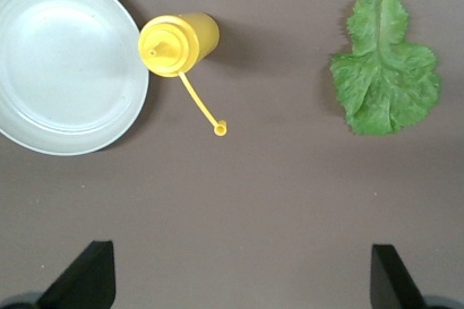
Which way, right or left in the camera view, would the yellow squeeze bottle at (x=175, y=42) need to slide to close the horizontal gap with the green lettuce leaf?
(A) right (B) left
A
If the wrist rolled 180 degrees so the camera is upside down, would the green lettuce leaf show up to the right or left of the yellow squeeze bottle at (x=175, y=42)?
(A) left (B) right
A
